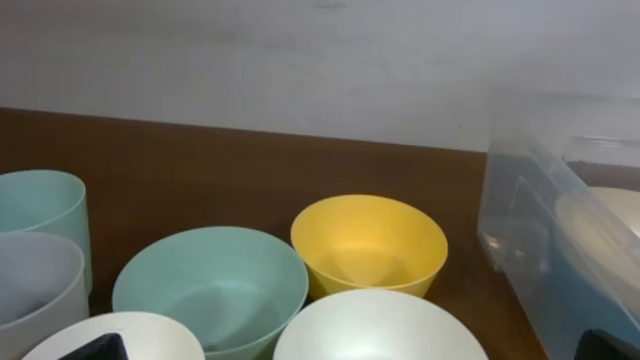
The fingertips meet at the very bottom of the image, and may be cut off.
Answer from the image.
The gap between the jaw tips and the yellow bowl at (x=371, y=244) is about 31 centimeters.
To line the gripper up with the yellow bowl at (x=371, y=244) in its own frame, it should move 1 centimeter to the right and 15 centimeters down.
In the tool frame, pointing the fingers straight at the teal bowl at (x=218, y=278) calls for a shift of 10 centimeters left and 14 centimeters down.
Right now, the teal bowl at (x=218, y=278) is 28 centimeters from the gripper tips.
